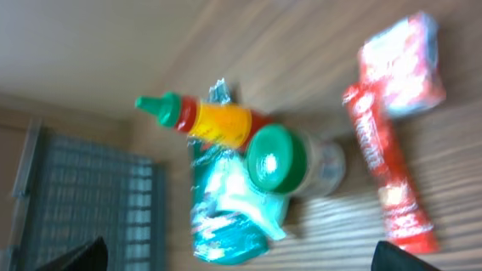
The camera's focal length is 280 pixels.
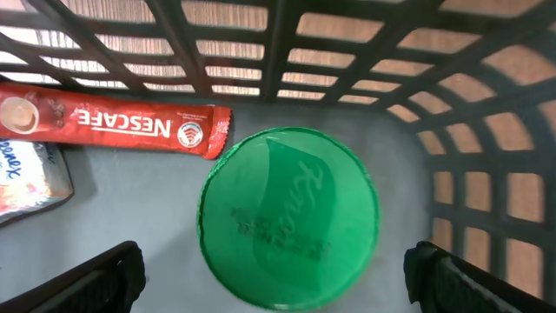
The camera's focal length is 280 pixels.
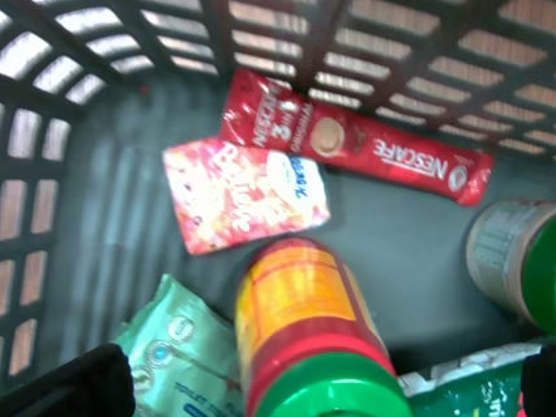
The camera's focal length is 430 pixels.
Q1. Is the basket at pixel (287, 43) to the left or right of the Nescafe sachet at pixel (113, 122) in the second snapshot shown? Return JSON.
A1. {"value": "right"}

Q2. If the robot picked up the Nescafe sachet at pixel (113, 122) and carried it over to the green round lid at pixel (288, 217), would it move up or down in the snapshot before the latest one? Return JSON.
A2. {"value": "down"}

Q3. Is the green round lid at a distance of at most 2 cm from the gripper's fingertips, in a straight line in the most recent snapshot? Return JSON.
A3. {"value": true}

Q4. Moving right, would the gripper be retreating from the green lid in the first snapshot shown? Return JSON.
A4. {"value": false}

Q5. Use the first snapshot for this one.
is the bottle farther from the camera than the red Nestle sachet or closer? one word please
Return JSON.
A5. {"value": "farther"}

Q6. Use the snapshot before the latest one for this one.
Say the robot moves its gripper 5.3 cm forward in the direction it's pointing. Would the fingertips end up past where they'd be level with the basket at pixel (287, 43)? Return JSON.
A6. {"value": true}

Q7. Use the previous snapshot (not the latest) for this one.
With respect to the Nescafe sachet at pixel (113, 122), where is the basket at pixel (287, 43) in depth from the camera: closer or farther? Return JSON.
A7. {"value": "closer"}

